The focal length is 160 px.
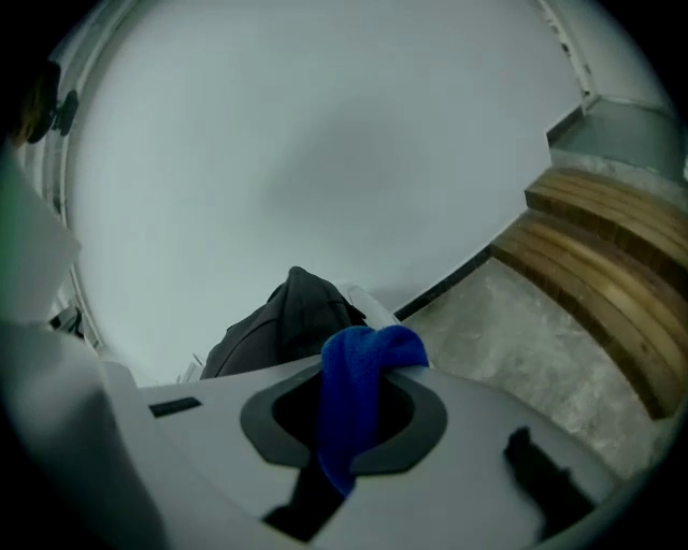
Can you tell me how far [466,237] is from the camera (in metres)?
0.64

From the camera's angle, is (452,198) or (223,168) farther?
(452,198)

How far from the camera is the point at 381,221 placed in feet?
1.92

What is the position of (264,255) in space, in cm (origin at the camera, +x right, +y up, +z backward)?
(-33.7, 8.7, -61.8)

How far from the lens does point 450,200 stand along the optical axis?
21.51 inches

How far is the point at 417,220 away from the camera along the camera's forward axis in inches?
23.12

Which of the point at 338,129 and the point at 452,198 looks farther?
the point at 452,198

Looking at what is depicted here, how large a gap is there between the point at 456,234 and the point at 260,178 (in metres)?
0.80

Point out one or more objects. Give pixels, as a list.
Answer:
- cloth (361, 391)
- backpack (286, 322)

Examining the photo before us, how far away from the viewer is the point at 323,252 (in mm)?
634

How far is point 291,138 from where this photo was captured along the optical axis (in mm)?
408

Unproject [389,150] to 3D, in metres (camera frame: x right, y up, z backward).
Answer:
(0.139, 0.415, -0.450)

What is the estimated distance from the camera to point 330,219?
57.1 cm

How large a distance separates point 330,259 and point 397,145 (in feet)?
1.58

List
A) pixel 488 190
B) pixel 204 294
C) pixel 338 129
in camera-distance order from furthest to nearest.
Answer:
pixel 204 294, pixel 488 190, pixel 338 129

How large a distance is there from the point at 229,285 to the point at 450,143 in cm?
109.8

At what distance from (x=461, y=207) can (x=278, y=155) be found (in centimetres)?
71.4

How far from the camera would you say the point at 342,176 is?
0.49 meters
